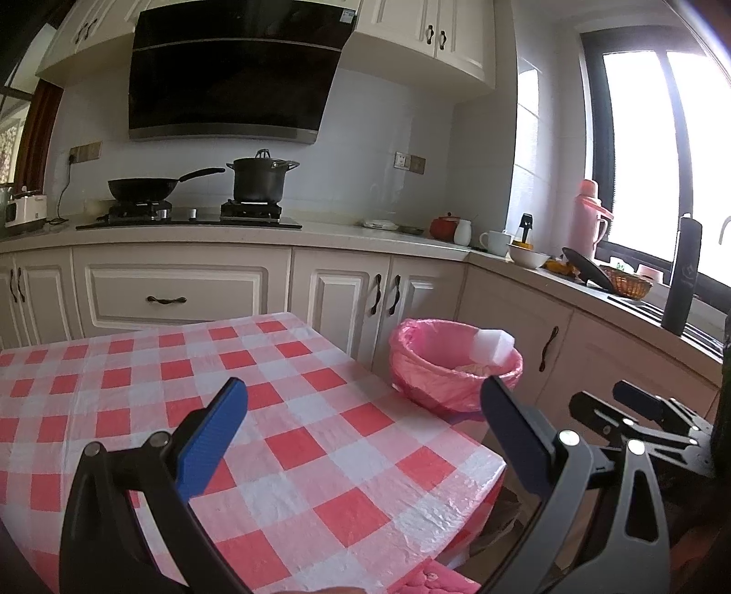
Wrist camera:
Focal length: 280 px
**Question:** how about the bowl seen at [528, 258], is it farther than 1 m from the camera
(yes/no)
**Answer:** no

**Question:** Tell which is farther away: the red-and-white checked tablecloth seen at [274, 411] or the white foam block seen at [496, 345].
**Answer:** the white foam block

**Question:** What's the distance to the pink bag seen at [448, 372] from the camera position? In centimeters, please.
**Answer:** 37.8 cm

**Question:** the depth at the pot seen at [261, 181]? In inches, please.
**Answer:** 33.1 in

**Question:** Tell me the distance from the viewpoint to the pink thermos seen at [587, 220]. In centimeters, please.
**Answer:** 75.9 cm

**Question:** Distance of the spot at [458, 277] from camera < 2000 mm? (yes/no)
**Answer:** yes

